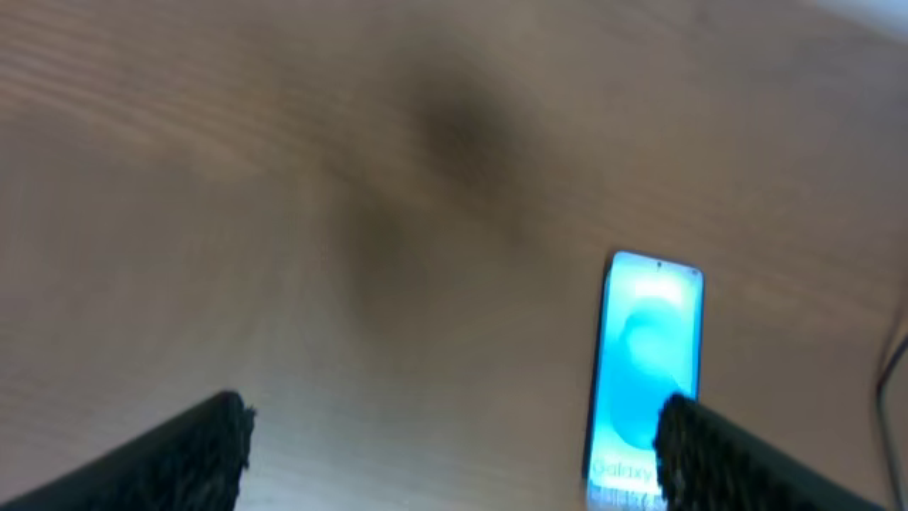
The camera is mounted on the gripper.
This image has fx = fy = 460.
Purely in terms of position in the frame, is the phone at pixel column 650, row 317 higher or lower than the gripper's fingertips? Higher.
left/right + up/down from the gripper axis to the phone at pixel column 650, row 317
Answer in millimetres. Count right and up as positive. (132, -104)
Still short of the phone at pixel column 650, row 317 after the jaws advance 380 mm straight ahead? Nope.
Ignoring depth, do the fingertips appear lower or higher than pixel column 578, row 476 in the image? Higher.
